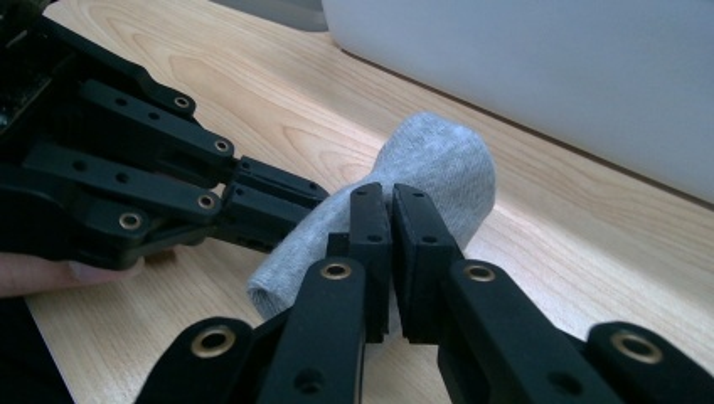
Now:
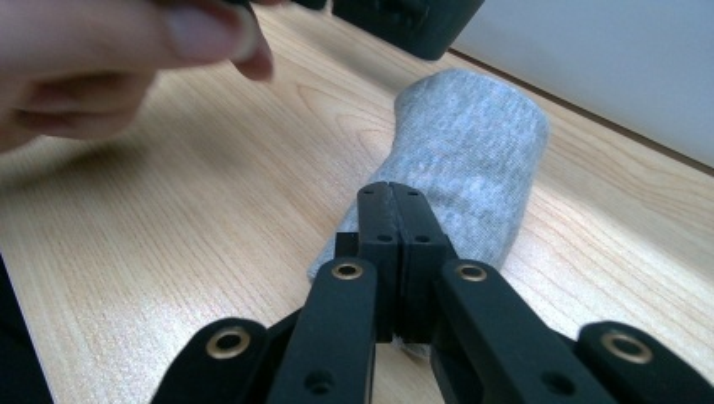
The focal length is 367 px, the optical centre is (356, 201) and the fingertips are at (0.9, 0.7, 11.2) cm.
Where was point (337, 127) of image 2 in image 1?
[321, 164]
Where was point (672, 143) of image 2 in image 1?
[614, 158]
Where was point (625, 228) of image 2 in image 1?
[577, 237]
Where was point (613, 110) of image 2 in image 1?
[562, 132]
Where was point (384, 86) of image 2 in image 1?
[361, 122]
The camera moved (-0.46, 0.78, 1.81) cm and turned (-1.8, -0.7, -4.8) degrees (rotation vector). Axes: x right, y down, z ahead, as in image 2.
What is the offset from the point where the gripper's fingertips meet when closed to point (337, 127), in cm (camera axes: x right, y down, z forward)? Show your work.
Match in image 1: (321, 164)
Lens distortion: small
With the camera's turn undone = (321, 164) rotated by (1.8, 0.7, 4.8) degrees = (329, 150)
Disparity in y = 150 - 127 = 23 px
Pixels from centre = 150 - 201 = -51 px
Depth = (focal length · move down - pixels from centre · move ahead) / disparity = (367 · 0.78 - (-51) · 1.81) / 23 = (286.26 - (-92.31)) / 23 = 378.57 / 23 = 16.5 cm
Right of the camera = (x - centre x) · depth / focal length = (337 - 356) · 16.5 / 367 = -0.9 cm
Down from the camera = (y - centre y) · depth / focal length = (127 - 201) · 16.5 / 367 = -3.3 cm
From the fingertips = (right, down, depth) - fingertips = (-0.9, -3.3, 16.5) - (0.9, 0.7, 11.2) = (-1.8, -4.0, 5.3) cm
Between the fingers? no
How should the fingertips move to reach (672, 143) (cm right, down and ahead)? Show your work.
Match in image 1: (614, 158)
Lens distortion: small
With the camera's turn undone = (614, 158) rotated by (1.8, 0.7, 4.8) degrees = (625, 168)
Disparity in x = 625 - 672 = -47 px
Pixels from centre = 625 - 356 = 269 px
Depth = (focal length · move right - pixels from centre · move ahead) / disparity = (367 · (-0.46) - 269 · 1.81) / (-47) = (-168.82 - 486.89) / (-47) = -655.71 / (-47) = 14.0 cm
Right of the camera = (x - centre x) · depth / focal length = (672 - 356) · 14.0 / 367 = 12.1 cm
Down from the camera = (y - centre y) · depth / focal length = (143 - 201) · 14.0 / 367 = -2.2 cm
From the fingertips = (right, down, depth) - fingertips = (12.1, -2.2, 14.0) - (0.9, 0.7, 11.2) = (11.2, -2.9, 2.8) cm
Between the fingers? no
